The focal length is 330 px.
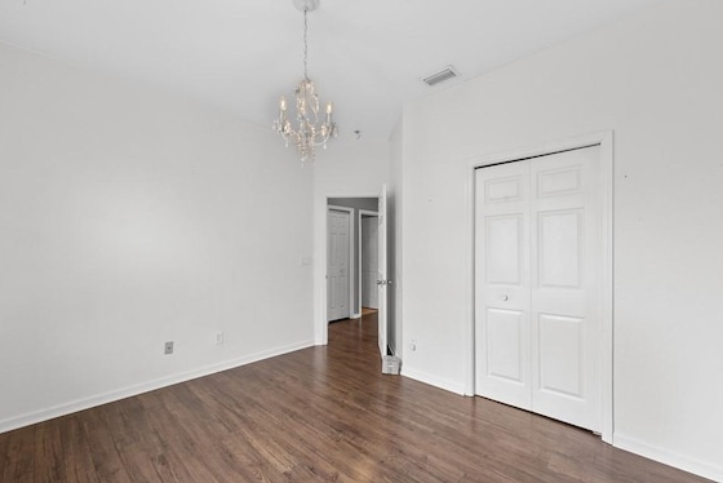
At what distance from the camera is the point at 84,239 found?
2629mm

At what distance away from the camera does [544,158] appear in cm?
267

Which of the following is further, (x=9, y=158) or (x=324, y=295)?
(x=324, y=295)

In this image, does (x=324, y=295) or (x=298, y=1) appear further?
(x=324, y=295)

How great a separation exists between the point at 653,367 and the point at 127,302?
4073 millimetres

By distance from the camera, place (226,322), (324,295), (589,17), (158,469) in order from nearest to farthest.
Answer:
(158,469) → (589,17) → (226,322) → (324,295)

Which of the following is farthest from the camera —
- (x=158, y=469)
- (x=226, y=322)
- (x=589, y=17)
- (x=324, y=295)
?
(x=324, y=295)

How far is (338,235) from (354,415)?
13.2 ft

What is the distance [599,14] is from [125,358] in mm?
4540

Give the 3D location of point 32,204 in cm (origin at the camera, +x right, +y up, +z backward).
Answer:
(-254, 28, -239)

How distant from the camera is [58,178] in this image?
2.52 metres

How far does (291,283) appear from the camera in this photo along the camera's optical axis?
426cm

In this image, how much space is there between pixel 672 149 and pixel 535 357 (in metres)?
1.68

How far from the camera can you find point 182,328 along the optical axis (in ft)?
10.6

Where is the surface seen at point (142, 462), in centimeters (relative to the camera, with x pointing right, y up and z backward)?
(-137, -139, -192)

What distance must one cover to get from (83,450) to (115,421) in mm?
372

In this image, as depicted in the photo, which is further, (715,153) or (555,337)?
(555,337)

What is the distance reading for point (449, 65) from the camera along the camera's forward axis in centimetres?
282

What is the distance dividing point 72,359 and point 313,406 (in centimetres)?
202

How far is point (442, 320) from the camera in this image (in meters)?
3.19

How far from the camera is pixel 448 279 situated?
3143 millimetres

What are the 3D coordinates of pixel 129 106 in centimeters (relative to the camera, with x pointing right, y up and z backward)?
(-214, 123, -294)

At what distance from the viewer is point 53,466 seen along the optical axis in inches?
72.7
